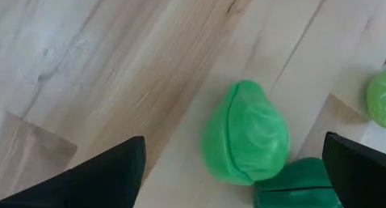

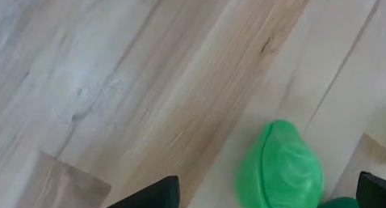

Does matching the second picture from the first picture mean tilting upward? yes
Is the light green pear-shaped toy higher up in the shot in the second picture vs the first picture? no
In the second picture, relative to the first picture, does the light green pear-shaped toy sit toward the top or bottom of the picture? bottom
